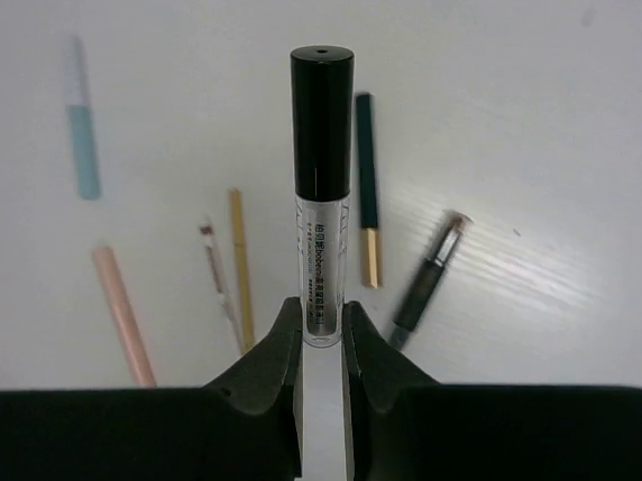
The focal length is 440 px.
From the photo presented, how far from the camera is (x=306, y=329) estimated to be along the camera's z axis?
13.9cm

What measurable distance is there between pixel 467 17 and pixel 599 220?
0.161 meters

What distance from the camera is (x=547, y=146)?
0.286 metres

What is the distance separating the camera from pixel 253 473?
0.183ft

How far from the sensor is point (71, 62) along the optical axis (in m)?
0.341

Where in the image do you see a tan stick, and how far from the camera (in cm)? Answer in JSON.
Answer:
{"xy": [239, 264], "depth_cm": 31.9}

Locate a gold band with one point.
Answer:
(370,258)

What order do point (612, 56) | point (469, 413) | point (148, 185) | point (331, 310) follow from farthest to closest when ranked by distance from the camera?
point (148, 185)
point (612, 56)
point (331, 310)
point (469, 413)

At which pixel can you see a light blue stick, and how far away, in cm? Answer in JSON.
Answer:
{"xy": [81, 127], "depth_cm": 33.9}

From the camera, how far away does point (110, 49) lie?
33.6 centimetres

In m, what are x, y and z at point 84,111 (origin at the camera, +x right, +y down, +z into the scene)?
(-0.179, -0.098, 0.338)

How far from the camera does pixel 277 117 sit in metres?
0.315

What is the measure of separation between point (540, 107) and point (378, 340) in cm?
24.9

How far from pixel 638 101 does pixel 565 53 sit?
5.6 centimetres

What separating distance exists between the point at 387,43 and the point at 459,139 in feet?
0.271

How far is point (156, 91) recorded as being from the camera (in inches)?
12.99

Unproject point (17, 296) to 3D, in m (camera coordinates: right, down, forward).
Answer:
(-0.241, 0.045, 0.353)

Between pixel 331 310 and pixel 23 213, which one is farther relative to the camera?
pixel 23 213

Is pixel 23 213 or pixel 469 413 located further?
pixel 23 213

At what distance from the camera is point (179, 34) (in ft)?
1.071

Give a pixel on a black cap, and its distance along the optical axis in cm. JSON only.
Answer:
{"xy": [322, 185], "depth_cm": 10.1}

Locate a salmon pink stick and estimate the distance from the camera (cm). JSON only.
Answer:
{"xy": [124, 329], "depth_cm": 33.6}

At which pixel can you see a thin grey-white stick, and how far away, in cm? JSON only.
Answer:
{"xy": [218, 285], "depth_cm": 32.3}
